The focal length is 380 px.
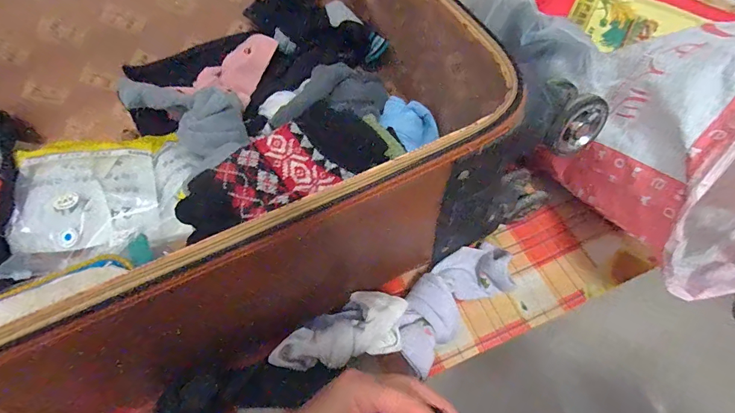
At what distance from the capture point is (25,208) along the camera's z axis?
0.383 meters

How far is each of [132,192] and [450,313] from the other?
14.63 inches

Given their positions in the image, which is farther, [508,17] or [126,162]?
[126,162]

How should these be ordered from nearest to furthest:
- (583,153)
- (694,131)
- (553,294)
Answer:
(694,131), (583,153), (553,294)

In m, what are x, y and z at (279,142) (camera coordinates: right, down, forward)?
(-0.074, -0.054, 0.317)

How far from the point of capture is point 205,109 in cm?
40.5

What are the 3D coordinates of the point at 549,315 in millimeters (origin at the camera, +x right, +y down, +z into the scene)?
(193, 115, 401)

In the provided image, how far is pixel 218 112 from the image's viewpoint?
413 millimetres

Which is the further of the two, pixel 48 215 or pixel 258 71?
pixel 258 71

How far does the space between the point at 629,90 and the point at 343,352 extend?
352 millimetres

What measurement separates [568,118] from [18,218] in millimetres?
520

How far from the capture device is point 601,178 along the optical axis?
13.85 inches

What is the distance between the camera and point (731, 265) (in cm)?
34.1

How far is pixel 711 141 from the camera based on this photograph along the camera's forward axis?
26.8 centimetres

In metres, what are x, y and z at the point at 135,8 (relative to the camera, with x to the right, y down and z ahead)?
(-0.269, -0.231, 0.439)

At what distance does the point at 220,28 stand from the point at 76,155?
23.2 centimetres

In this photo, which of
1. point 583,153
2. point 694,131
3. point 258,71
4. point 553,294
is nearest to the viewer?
point 694,131

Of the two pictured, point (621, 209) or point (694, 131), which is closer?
point (694, 131)

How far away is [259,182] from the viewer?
0.984 feet

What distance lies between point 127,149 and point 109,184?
0.048 m

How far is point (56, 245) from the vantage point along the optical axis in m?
0.376

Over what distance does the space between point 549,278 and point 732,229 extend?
0.171 m

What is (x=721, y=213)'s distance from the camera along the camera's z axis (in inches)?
15.12
